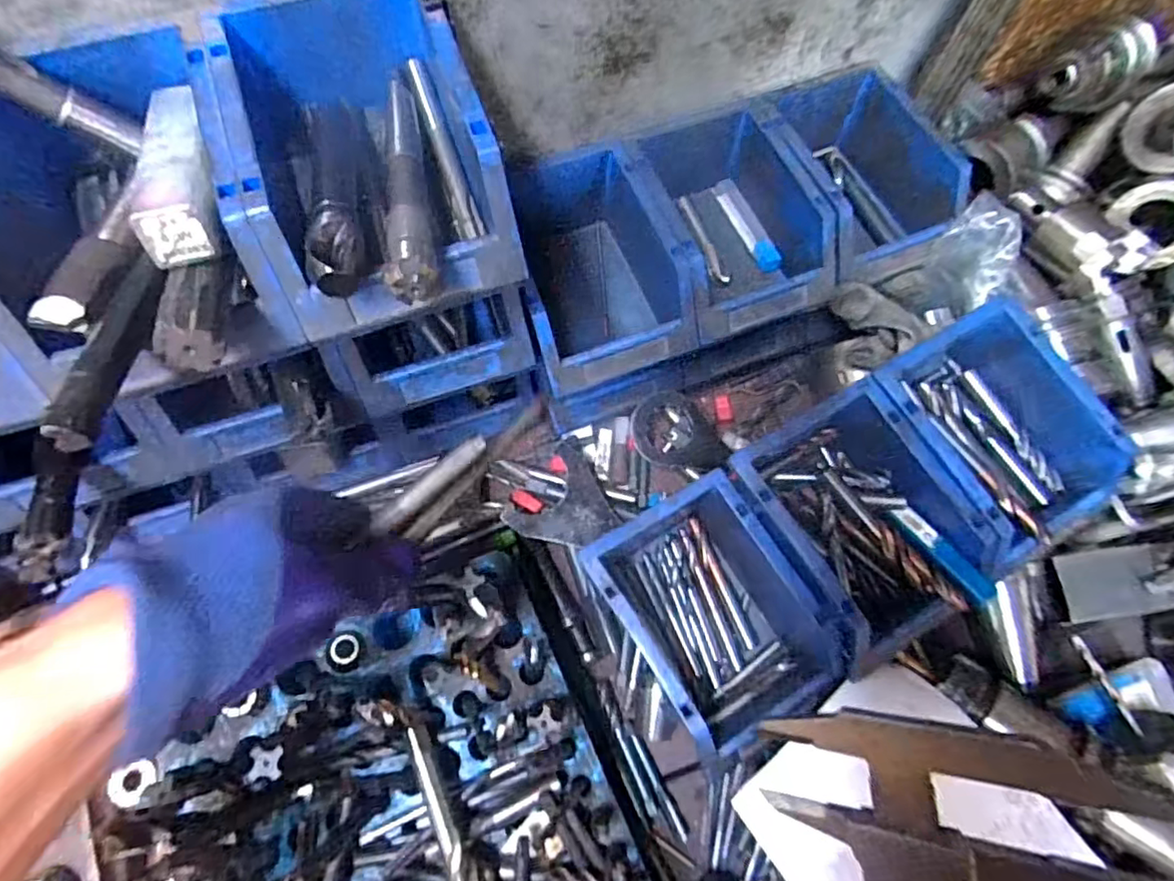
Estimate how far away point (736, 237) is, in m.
0.417
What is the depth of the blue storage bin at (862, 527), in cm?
39.4
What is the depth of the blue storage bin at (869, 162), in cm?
46.5
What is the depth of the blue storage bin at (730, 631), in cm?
40.8
